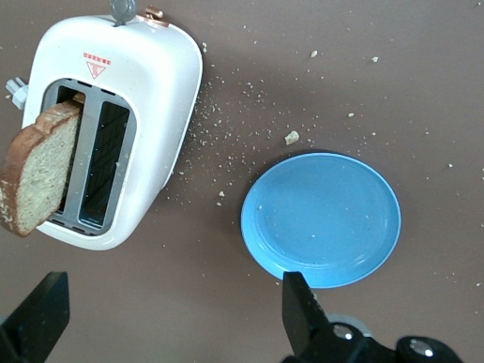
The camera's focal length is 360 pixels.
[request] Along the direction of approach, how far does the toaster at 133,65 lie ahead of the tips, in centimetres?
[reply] Close to 14.3 cm.
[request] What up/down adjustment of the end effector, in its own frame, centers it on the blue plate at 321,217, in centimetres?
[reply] Go 6.7 cm down.
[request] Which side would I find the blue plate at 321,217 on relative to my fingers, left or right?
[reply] Going by the photo, right.
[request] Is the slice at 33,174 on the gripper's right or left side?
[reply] It's left for the slice at 33,174.
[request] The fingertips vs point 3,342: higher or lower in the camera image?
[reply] The fingertips are higher in the camera image.
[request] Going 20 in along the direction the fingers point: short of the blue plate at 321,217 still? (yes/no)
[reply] No
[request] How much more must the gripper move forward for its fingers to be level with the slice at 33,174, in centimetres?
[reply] 12.8 cm from the fingertips.
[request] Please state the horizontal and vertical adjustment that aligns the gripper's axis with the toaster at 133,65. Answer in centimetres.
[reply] You'd move 4.4 cm left and 11.3 cm up.
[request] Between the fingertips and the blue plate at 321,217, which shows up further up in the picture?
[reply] In the picture, the blue plate at 321,217 appears further up.
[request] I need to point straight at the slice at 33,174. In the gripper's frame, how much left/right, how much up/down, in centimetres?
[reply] The gripper should go 12.3 cm left and 2.5 cm up.
